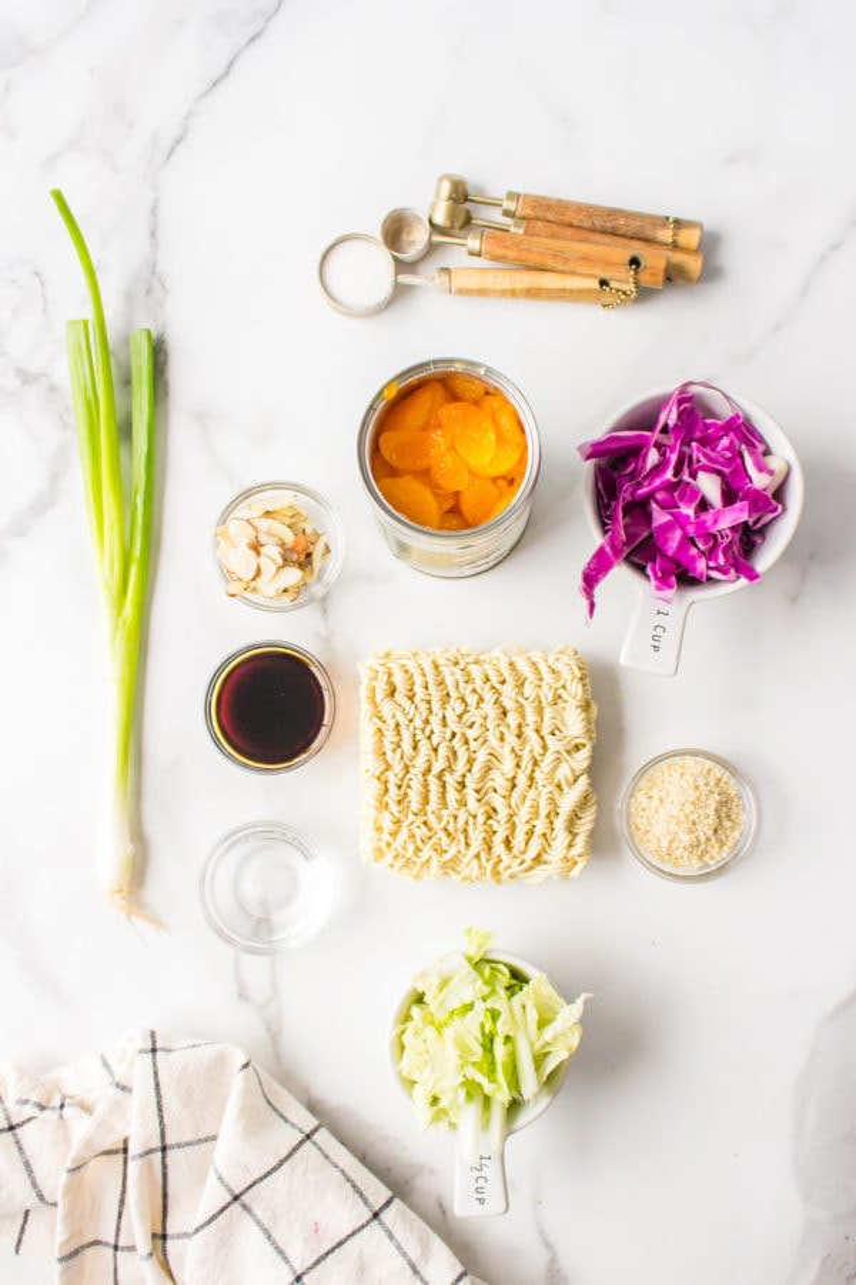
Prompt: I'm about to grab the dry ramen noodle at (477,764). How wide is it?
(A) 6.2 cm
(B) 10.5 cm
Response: B

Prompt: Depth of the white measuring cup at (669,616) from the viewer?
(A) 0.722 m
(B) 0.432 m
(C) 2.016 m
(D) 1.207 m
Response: A

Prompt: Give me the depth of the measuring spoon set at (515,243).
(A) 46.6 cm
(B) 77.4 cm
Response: B

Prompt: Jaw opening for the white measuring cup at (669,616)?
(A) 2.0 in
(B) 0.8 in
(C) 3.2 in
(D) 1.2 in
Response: C

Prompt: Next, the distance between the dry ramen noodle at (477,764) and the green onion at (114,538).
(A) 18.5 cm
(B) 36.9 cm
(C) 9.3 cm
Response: A

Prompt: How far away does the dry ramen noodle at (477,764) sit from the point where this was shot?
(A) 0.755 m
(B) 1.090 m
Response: A

